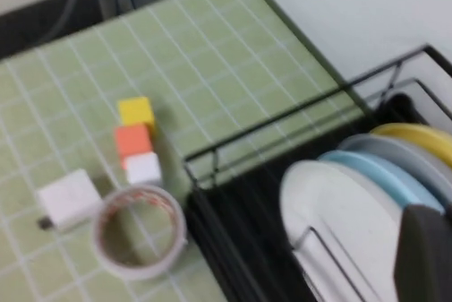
- For the plate located at (407, 192) and the tape roll, whose distance to the camera is larger?
- The tape roll
- Quick check: width of the tape roll in centimeters?
- 9.1 centimetres
- Need depth of the rack from the camera. [centimeters]
- 60.8 centimetres
